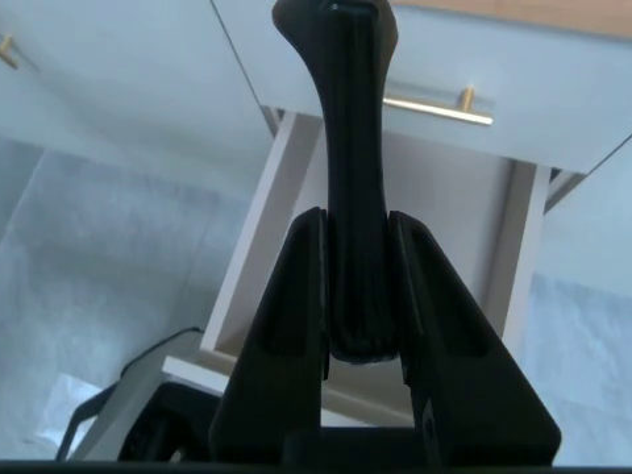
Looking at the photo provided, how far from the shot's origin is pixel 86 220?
1.201 m

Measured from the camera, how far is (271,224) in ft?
1.997

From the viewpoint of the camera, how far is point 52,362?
1.130m

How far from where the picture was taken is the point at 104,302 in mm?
1143

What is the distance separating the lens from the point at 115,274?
115.5 cm

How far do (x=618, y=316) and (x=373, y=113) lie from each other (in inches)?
40.96

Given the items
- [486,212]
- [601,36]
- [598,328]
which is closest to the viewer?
[601,36]

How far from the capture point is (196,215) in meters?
1.160

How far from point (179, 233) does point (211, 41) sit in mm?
766

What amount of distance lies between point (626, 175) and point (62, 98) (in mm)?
878

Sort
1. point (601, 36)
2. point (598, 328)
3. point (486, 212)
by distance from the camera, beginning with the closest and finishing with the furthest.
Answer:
1. point (601, 36)
2. point (486, 212)
3. point (598, 328)

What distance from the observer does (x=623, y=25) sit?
29.5cm

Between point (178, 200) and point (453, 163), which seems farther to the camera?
point (178, 200)

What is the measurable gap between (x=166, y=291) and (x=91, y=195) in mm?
364

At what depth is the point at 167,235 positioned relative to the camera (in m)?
1.160

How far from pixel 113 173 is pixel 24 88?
1.511ft

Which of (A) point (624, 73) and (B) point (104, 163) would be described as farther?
(B) point (104, 163)

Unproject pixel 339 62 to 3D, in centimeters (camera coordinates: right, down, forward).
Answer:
(0.7, -5.6, 13.8)

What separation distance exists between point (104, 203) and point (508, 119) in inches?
42.90

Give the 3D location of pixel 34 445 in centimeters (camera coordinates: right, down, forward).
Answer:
(-70.7, 52.6, 109.3)

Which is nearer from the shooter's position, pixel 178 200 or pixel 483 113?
pixel 483 113

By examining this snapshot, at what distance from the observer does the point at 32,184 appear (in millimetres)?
1232

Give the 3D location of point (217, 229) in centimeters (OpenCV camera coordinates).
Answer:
(-25.8, -1.9, 114.4)
